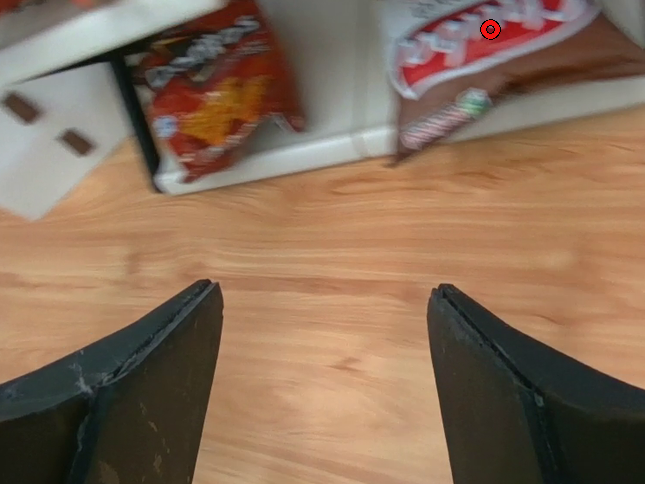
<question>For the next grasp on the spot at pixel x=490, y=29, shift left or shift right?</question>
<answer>right</answer>
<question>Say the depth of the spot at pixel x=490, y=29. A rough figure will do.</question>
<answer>14 inches</answer>
